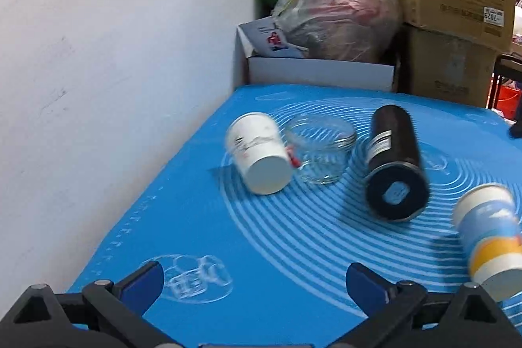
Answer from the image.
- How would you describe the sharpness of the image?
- The image is somewhat soft and lacks fine detail.
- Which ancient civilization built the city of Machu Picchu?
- The Inca civilization
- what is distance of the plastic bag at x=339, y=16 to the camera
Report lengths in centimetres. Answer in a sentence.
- Its depth is about 65.0 cm.
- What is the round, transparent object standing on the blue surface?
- It is a clear jar or bowl that appears to be made of glass.
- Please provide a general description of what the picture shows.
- The picture shows a gripper in front of a blue surface with white line patterns, on which several cups and containers rest, with boxes and a plastic bag in the background.
